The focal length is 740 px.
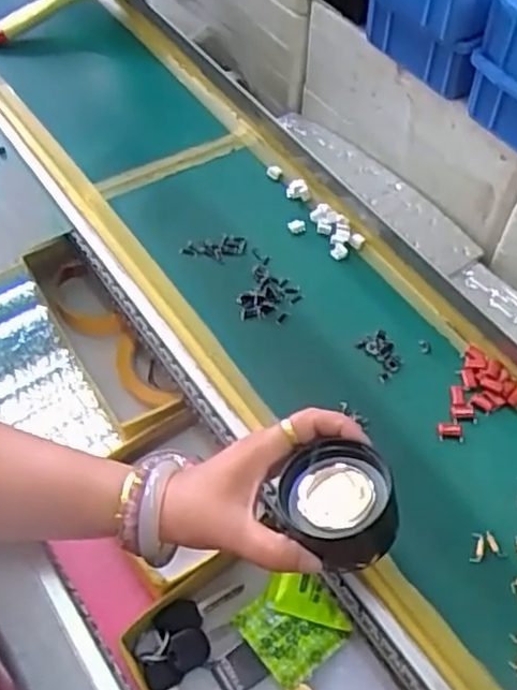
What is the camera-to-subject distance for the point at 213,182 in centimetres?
68.4

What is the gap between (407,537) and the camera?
19.15 inches

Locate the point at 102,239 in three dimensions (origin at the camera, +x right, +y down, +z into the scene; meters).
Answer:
(-0.134, -0.091, 0.639)

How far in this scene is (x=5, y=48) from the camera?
81.7 centimetres

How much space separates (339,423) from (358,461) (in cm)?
2.5

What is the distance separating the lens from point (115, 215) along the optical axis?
65.1 cm

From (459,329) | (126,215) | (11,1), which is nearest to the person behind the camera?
(459,329)

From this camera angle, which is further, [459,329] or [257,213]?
[257,213]

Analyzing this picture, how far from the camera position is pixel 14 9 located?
85.8 centimetres

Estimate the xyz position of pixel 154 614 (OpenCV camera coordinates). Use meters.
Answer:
(-0.073, 0.192, 0.536)

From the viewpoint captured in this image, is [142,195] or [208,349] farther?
[142,195]

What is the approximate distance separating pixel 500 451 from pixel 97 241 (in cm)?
37.5

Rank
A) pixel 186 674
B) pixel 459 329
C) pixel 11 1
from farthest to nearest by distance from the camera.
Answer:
1. pixel 11 1
2. pixel 459 329
3. pixel 186 674

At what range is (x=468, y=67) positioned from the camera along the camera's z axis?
23.87 inches

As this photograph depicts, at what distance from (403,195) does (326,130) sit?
143 millimetres

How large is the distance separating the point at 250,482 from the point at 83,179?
373 mm

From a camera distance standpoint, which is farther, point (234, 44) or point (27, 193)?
point (234, 44)

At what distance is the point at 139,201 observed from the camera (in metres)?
0.67

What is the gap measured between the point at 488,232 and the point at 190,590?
1.369 ft

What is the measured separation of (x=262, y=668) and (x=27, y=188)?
467 millimetres

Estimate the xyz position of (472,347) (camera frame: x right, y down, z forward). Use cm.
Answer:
(16.8, 0.1, 57.2)

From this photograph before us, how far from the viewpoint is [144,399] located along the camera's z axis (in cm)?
64.6

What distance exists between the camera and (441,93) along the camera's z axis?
65.5 centimetres
